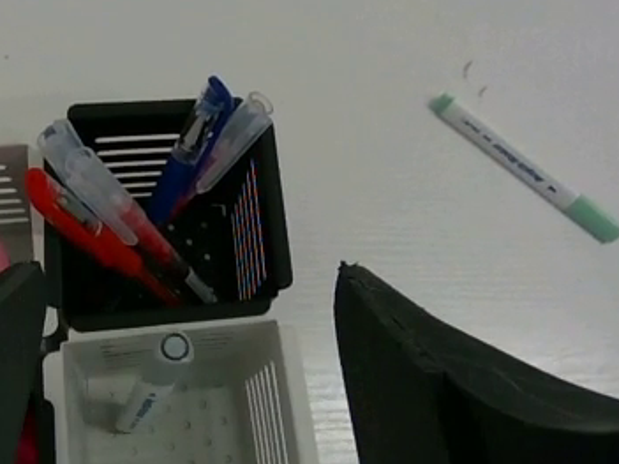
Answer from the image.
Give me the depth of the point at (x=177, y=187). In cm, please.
That's 26.7 cm.
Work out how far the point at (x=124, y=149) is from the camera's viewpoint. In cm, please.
Close to 27.6 cm.
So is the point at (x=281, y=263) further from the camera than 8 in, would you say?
yes
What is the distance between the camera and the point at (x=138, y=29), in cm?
Somewhere near 38.2 cm.
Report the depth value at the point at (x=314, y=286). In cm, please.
About 36.0 cm from the camera.
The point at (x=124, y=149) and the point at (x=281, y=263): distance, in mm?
The distance is about 85 mm.
